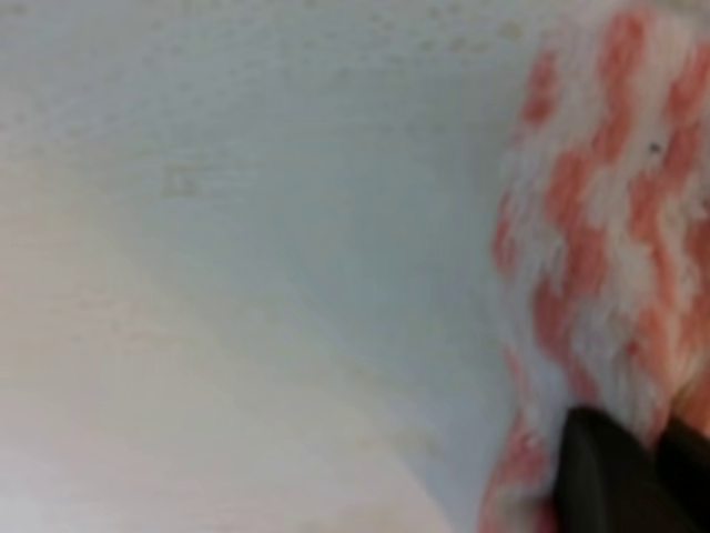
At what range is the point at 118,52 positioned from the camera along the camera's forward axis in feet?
0.427

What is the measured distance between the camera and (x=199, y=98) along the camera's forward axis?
0.132 m

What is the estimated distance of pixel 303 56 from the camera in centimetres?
12.9

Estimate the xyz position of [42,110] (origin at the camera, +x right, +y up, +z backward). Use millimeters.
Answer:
(-58, 34, -132)

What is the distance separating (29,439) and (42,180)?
52 mm

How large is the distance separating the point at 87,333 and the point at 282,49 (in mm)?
67

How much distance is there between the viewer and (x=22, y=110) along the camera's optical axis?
13.2 cm

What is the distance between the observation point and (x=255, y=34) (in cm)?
12.8

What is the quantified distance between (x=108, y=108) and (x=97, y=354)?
0.160 feet

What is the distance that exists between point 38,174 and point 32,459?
5.7cm

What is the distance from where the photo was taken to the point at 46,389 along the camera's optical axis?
0.448ft

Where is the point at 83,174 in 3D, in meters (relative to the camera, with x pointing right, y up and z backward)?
(-0.051, 0.022, -0.134)

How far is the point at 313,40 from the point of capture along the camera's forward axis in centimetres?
12.9

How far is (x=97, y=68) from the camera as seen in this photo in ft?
0.430

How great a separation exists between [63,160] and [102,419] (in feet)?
0.170

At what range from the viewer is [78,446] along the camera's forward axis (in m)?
0.138

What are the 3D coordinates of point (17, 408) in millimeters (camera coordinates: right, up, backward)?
(-66, -25, -138)

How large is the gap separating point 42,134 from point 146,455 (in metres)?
0.067
